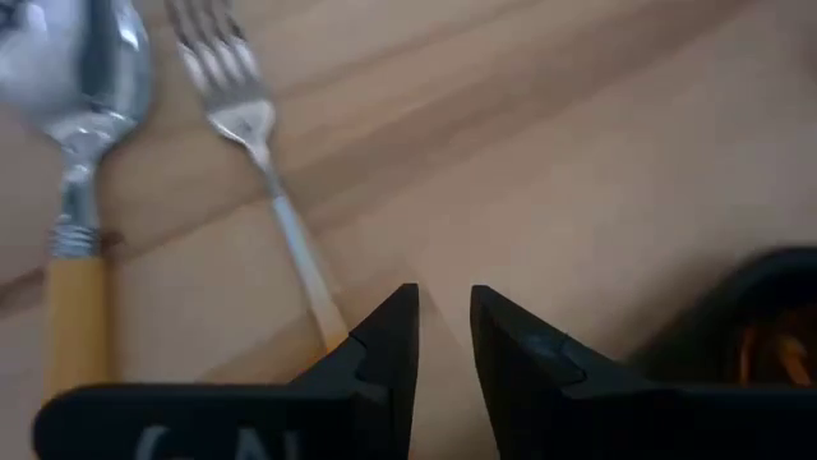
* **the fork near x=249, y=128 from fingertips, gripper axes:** Left: 0.06m, up: 0.04m, forward: 0.05m.
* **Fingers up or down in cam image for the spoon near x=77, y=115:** Up.
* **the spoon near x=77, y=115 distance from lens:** 0.12m.
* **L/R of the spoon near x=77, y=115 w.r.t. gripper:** Left.
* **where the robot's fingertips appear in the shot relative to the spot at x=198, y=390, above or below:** Above.
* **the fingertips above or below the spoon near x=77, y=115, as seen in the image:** Below.
